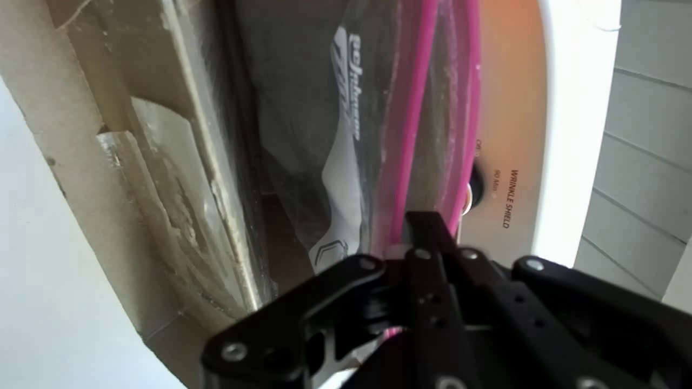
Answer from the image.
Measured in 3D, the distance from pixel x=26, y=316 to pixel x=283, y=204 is 29.1 cm.
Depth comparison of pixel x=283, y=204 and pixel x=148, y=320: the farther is pixel x=283, y=204.
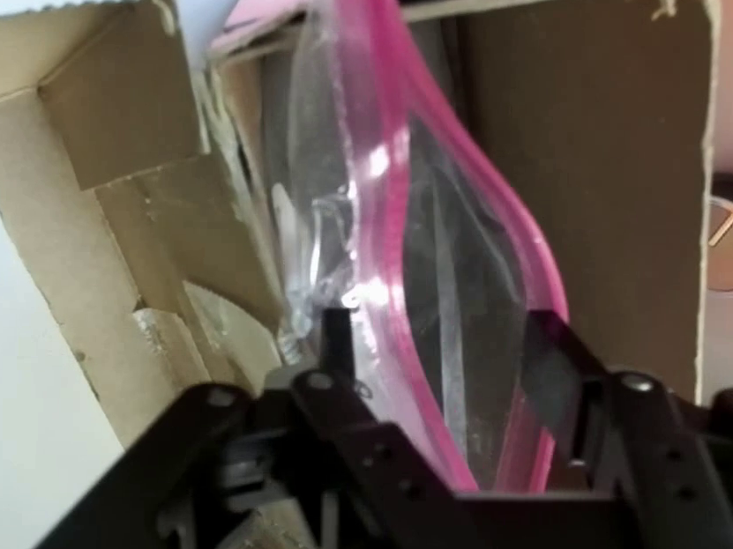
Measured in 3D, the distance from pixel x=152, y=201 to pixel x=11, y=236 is 5.6 cm.
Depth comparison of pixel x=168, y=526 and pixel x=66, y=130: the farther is pixel x=66, y=130.
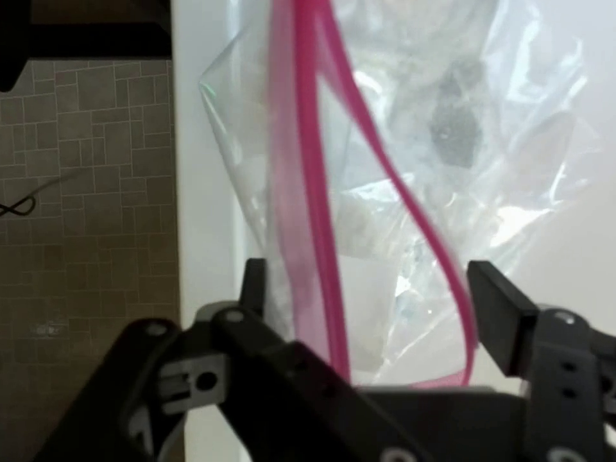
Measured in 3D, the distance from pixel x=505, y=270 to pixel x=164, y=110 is 110.9 cm.
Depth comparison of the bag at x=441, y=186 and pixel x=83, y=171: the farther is pixel x=83, y=171.
